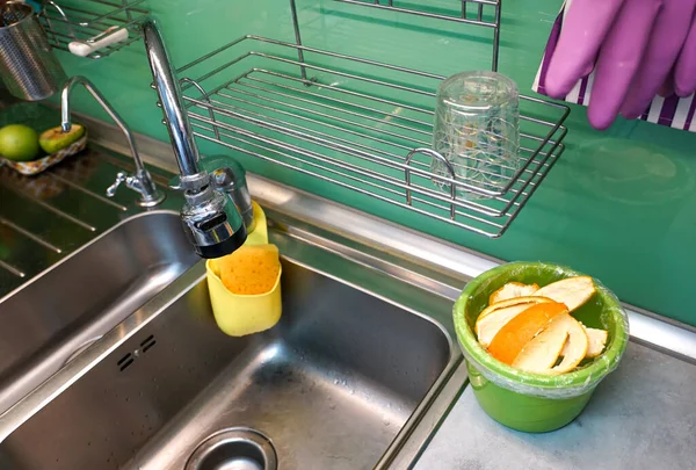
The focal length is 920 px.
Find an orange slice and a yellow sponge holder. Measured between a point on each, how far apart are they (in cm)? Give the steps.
Orange slice: pixel (523, 330), depth: about 88.8 cm
Yellow sponge holder: pixel (245, 305), depth: about 116.5 cm
Difference across the image: about 30.1 cm
Depth difference = 116.5 - 88.8 = 27.7 cm
Distance = sqrt(difference across the image^2 + depth difference^2) = sqrt(30.1^2 + 27.7^2) = 40.9 cm
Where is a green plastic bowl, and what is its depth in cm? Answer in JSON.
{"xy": [537, 388], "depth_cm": 87.1}
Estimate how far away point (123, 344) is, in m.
1.135
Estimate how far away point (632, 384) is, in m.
0.990
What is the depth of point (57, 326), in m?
1.292
